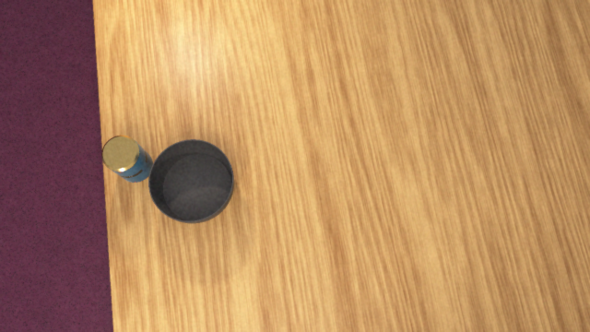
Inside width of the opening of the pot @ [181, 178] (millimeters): 166
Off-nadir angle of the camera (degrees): 14
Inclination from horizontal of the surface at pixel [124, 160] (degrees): 1
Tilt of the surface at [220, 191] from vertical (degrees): 90
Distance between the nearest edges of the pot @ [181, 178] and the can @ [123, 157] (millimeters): 20
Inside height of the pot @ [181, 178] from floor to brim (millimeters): 70
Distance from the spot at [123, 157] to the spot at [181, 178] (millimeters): 142
